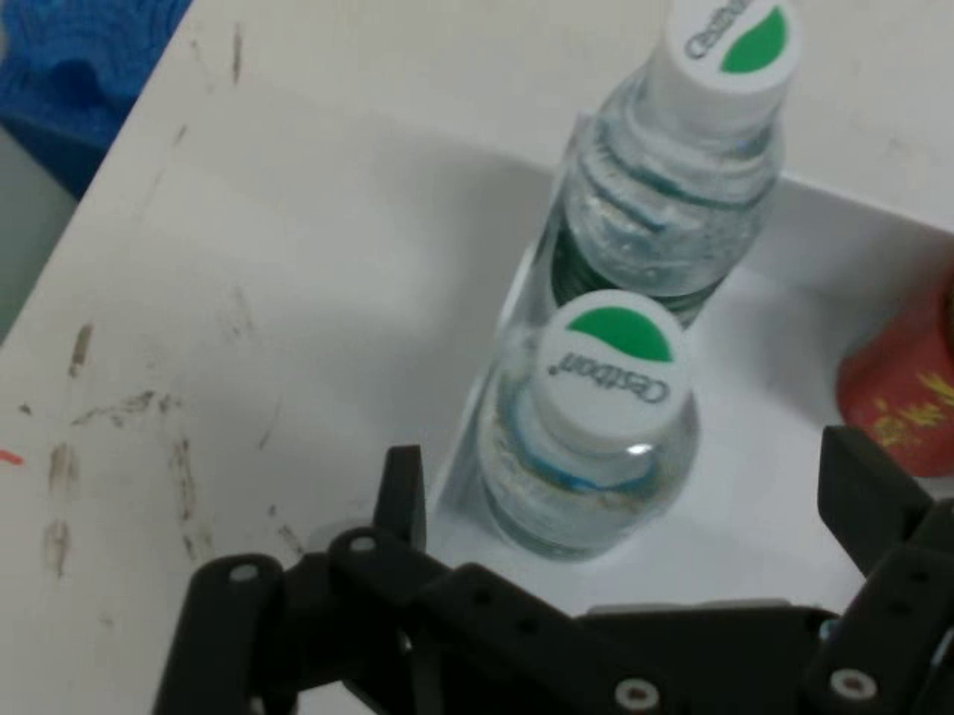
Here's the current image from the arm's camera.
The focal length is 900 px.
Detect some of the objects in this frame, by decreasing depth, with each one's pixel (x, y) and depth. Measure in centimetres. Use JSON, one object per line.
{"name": "blue plastic object", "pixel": [72, 72], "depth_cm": 47.7}
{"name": "white tray", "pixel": [768, 347], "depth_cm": 36.5}
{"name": "red can", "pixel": [899, 388], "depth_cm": 30.2}
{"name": "clear plastic water bottle", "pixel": [668, 186], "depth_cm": 23.2}
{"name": "clear plastic water bottle", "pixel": [588, 428], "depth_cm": 17.8}

